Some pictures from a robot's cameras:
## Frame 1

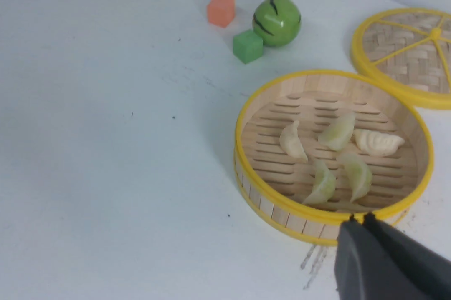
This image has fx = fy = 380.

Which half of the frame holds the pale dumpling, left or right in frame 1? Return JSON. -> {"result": "right"}
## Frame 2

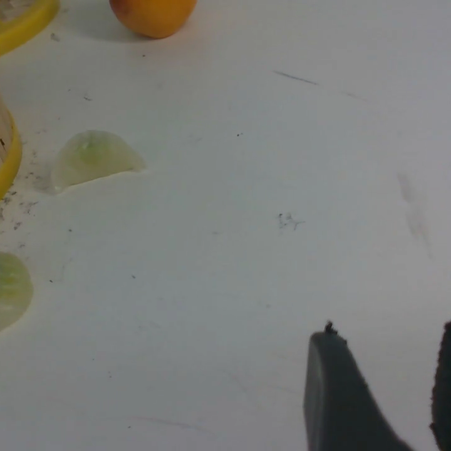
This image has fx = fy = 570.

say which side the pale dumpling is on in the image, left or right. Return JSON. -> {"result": "left"}
